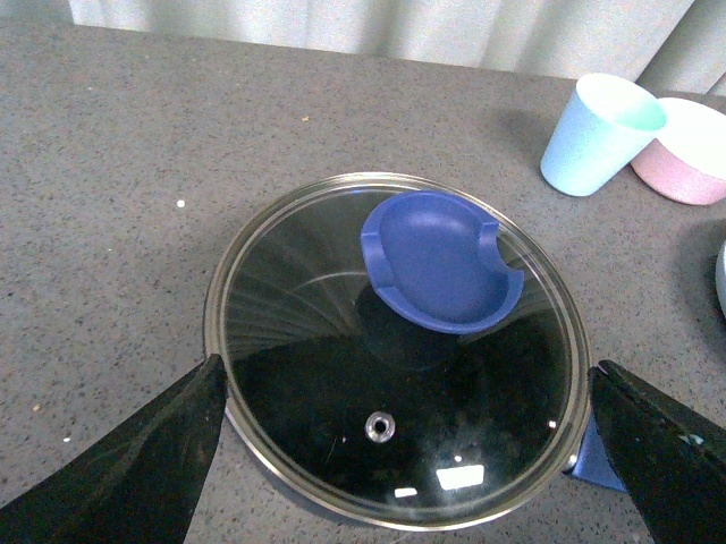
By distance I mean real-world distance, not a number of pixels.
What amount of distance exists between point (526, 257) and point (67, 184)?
1.014ft

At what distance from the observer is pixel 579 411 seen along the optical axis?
0.625 ft

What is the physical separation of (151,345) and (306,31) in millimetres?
360

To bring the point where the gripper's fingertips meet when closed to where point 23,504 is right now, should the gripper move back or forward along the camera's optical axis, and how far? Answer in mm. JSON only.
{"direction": "back", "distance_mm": 42}

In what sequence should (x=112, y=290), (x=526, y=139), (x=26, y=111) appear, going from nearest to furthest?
(x=112, y=290)
(x=26, y=111)
(x=526, y=139)

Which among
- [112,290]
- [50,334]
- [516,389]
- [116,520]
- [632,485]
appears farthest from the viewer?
[112,290]

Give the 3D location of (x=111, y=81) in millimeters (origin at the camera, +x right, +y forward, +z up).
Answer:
(-218, 390, 172)

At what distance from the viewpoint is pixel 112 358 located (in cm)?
24.8

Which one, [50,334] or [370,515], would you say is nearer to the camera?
[370,515]

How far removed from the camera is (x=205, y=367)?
9.3 centimetres

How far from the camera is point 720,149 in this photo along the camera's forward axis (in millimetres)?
465

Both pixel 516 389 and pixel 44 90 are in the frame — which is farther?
pixel 44 90

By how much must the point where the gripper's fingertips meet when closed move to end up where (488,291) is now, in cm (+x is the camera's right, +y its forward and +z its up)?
(3.6, 5.8, 1.7)

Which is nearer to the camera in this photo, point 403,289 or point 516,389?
point 403,289

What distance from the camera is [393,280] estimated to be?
0.16 metres

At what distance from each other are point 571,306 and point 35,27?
51.2 cm

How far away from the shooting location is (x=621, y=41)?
0.52 m

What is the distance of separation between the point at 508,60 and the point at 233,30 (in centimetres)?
31.4

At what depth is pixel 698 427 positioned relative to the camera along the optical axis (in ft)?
0.25

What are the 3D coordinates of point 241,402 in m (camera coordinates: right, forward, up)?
(-0.046, 0.170, -0.047)

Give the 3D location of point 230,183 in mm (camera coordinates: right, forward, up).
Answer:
(-100, 343, 73)

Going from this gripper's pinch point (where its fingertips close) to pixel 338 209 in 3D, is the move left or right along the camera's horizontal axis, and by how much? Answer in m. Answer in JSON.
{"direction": "left", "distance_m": 0.021}

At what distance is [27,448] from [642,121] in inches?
18.80

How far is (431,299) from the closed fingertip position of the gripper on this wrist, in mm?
58

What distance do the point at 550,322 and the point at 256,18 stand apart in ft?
1.35

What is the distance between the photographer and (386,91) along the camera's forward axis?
1.486 ft

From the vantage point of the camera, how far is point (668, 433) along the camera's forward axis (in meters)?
0.08
